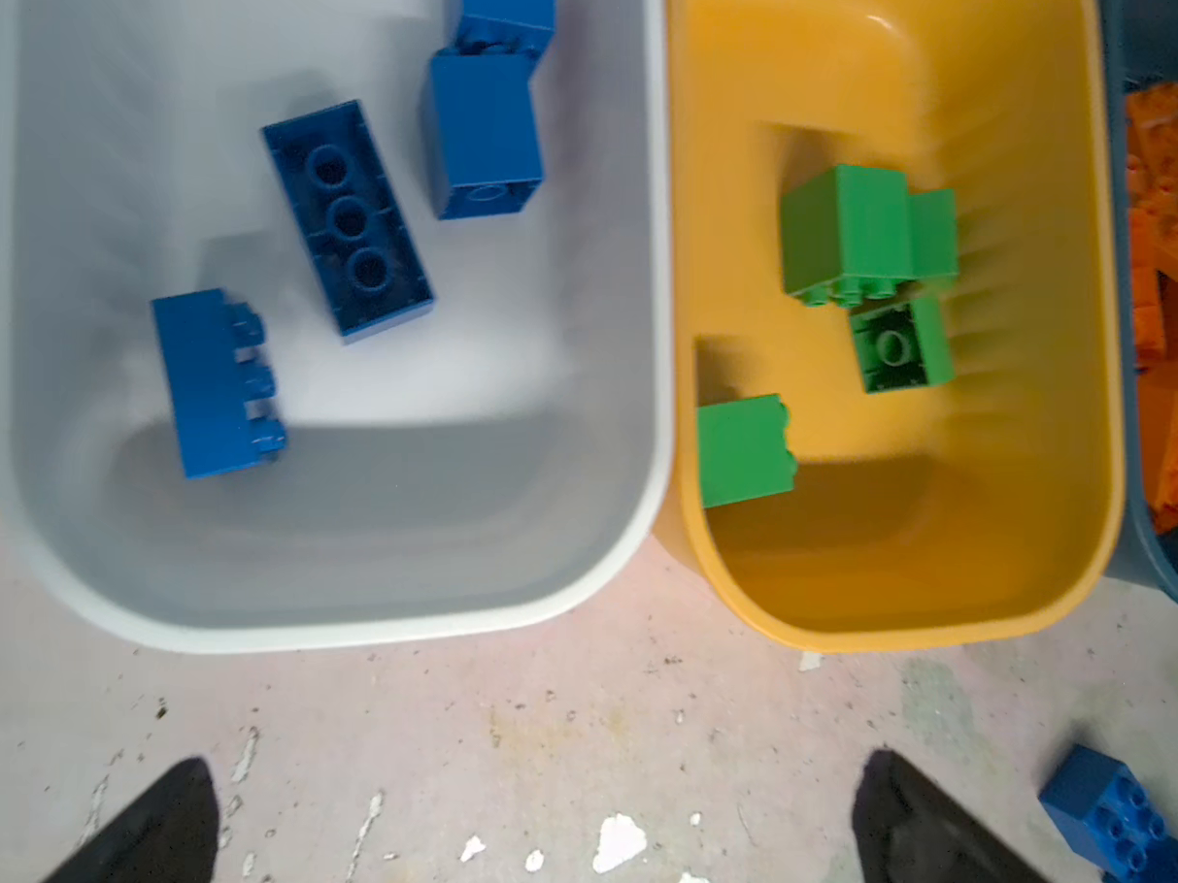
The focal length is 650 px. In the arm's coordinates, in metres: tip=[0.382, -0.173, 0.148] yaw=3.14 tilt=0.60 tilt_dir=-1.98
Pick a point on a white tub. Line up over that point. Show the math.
White tub: at (646, 276)
Going straight down, the gripper lands at: (455, 639)
Gap right in the picture ≈ 0.054 m
Gap up in the picture ≈ 0.088 m
Picture right, in the arm's axes = (cos(yaw), sin(yaw)) = (cos(3.14), sin(3.14)) = (-1.000, 0.002)
Picture up, in the arm's axes = (-sin(yaw), cos(yaw)) = (-0.002, -1.000)
Move = gap right × picture right + gap up × picture up = 0.054 × (-1.000, 0.002) + 0.088 × (-0.002, -1.000) = (-0.054, -0.088) m
New position = tip + move = (0.382, -0.173) + (-0.054, -0.088) = (0.328, -0.261) m
Distance to move = √((-0.054)² + (-0.088)²) = 0.103 m
Lined up already (within 0.02 m)? 0.103 ≥ 0.02, so no
